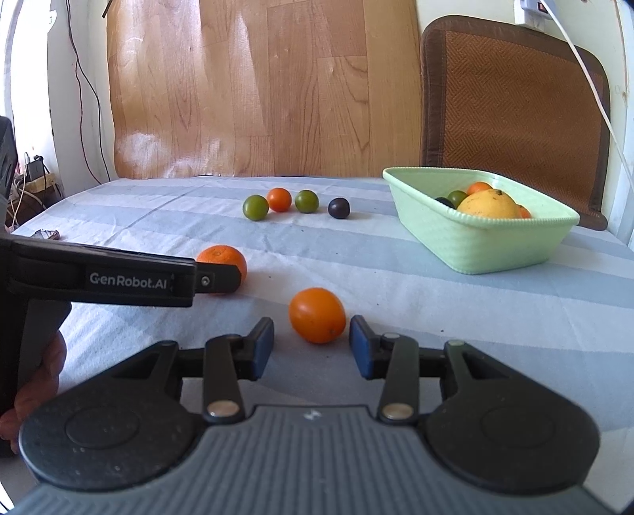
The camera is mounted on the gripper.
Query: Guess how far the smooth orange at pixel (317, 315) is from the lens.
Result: 13.8 cm
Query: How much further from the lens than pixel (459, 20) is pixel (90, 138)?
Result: 34.8 cm
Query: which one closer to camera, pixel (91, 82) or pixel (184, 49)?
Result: pixel (184, 49)
